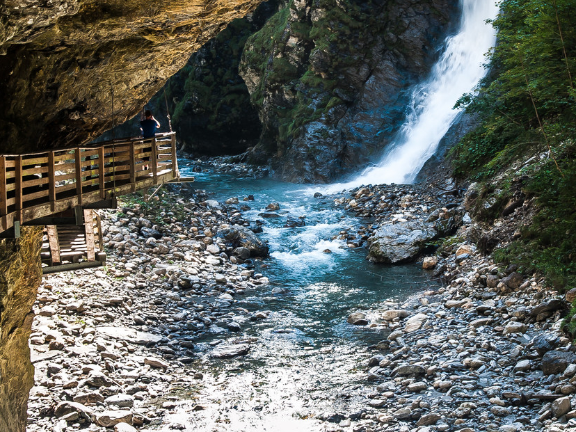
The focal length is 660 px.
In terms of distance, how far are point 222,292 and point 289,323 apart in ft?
11.1

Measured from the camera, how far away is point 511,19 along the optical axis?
77.1 ft

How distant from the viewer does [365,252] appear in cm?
2454

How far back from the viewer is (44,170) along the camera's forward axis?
11343 mm

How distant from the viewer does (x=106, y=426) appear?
42.5ft

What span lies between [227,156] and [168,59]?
117ft

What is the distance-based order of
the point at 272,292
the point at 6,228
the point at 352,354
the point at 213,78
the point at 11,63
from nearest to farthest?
1. the point at 6,228
2. the point at 11,63
3. the point at 352,354
4. the point at 272,292
5. the point at 213,78

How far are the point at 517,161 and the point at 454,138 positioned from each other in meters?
10.5

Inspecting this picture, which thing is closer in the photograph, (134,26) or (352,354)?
(134,26)

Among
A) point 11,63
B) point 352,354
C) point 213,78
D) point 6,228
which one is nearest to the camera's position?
point 6,228

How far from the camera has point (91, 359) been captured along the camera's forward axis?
1516 cm

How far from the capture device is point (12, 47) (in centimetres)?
1223

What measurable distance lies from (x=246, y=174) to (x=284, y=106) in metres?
5.45

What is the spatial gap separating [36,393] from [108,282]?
5.73 meters

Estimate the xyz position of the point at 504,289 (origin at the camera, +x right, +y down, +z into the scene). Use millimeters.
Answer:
(5719, 1945, 17205)

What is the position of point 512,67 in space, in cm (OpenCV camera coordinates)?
(825, -543, 2329)

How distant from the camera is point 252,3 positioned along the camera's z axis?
592 inches

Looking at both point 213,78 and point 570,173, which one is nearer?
point 570,173

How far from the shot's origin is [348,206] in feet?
102

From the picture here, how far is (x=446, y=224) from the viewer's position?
24.1 metres

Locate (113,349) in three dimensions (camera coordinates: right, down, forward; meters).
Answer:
(-3.94, 3.02, 15.78)

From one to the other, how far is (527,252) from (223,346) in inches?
340

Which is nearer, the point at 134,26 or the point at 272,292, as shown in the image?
the point at 134,26
